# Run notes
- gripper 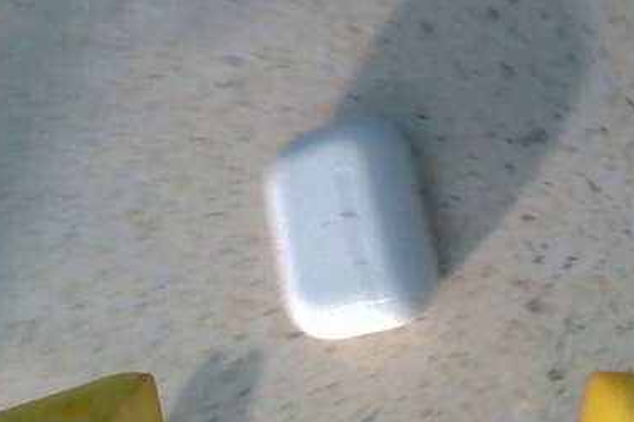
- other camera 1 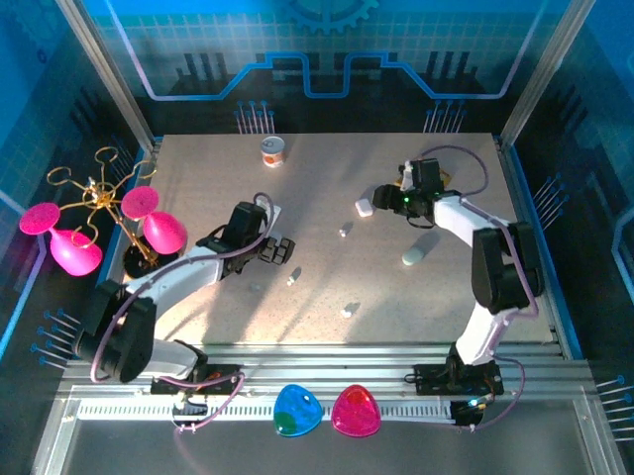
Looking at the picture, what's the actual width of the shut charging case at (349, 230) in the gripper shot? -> 4 cm, roughly.
